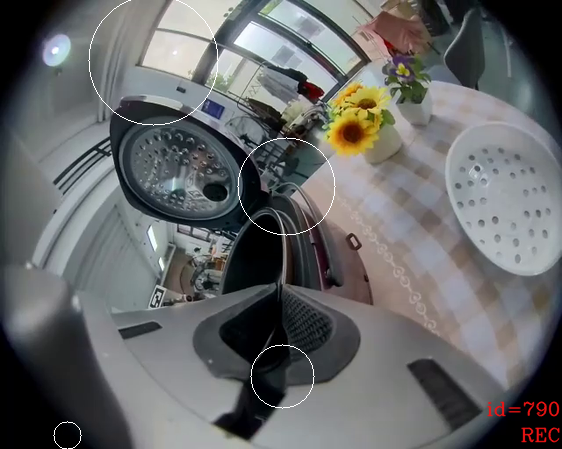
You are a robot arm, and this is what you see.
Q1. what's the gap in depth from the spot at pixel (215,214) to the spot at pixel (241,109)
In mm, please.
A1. 1844 millimetres

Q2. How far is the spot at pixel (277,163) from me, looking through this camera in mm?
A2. 1629 millimetres

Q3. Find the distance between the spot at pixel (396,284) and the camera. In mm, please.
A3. 164 millimetres

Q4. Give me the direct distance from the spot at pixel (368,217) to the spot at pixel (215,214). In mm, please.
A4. 326 millimetres

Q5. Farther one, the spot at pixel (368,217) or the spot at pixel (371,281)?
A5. the spot at pixel (368,217)

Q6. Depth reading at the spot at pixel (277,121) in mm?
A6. 2099 millimetres

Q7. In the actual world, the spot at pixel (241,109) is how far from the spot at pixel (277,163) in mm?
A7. 1740 millimetres

